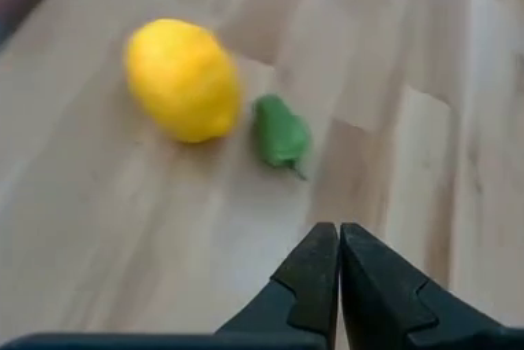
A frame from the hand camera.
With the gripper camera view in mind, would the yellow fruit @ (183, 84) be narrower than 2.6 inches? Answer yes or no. yes
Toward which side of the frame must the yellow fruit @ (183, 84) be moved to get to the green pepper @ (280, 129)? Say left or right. right
